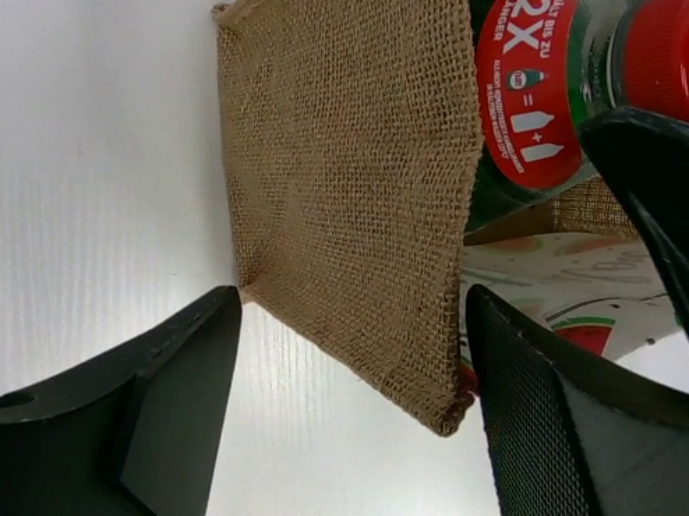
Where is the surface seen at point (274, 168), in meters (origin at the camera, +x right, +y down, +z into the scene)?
(-0.028, -0.036, 0.214)

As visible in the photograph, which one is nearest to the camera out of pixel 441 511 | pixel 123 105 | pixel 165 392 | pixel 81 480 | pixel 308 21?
pixel 81 480

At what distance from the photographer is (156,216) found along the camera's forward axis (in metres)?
0.243

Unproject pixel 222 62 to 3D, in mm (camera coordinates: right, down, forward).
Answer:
(-55, -88, 241)

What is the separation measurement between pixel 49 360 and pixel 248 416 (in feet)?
0.320

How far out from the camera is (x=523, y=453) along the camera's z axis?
0.101m

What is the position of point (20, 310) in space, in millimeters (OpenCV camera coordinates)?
(-133, 21, 223)

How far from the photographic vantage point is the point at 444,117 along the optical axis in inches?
5.11

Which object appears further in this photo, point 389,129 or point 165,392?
point 389,129

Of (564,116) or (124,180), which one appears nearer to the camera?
(564,116)

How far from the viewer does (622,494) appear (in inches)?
2.52

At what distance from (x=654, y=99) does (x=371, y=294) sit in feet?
0.300

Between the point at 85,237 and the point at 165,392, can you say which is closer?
the point at 165,392

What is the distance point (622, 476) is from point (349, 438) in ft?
0.854

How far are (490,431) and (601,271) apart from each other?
0.139 m

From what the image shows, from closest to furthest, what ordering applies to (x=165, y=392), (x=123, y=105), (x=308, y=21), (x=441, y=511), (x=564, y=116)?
(x=165, y=392), (x=564, y=116), (x=308, y=21), (x=123, y=105), (x=441, y=511)

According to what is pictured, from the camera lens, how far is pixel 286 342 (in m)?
0.283

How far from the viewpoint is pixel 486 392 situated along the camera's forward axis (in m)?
0.129

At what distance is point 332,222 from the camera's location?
0.599ft

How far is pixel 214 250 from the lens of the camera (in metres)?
0.258

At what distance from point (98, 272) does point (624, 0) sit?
215mm

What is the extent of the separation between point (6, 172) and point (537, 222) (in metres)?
0.293

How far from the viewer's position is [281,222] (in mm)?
223
